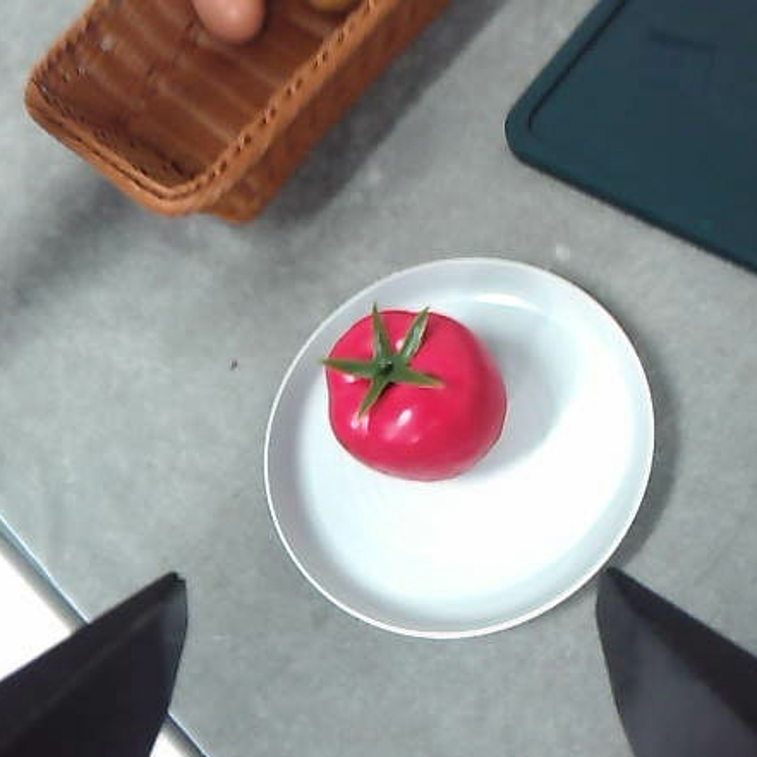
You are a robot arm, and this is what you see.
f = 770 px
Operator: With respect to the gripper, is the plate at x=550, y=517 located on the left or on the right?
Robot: Right
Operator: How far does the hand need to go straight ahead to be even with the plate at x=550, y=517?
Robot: About 0.199 meters
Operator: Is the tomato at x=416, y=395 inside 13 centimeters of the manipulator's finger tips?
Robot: No
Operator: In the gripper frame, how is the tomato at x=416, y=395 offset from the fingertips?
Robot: 0.010 meters to the right; 0.040 meters down; 0.200 meters forward
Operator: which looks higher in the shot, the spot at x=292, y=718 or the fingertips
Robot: The fingertips
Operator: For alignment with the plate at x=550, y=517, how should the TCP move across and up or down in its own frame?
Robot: 0.070 meters to the right; 0.097 meters down
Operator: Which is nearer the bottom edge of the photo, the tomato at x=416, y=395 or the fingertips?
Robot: The fingertips
